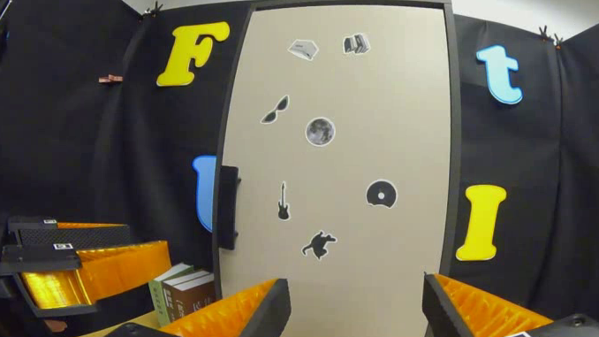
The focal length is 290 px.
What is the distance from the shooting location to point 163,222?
2.687ft

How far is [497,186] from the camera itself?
0.620m

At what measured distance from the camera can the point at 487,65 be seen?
0.639 m

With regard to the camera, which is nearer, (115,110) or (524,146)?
(524,146)

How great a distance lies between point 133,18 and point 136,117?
1.754ft

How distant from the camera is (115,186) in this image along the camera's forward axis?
0.885 meters

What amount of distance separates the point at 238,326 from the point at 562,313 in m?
0.901

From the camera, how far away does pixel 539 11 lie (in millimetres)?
628

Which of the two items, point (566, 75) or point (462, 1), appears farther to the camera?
point (462, 1)

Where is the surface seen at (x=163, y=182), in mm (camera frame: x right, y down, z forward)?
(-438, 56, 839)

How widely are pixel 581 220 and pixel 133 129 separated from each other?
1413 mm

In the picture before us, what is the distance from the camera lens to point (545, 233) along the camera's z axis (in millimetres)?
552

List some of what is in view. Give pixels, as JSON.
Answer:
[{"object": "shut cabinet", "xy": [337, 198]}]

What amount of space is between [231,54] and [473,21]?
0.812 meters

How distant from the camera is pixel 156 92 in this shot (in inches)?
34.63

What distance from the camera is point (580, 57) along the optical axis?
462 millimetres

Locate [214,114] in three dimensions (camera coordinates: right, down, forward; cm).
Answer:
(-27.6, -18.8, 86.9)
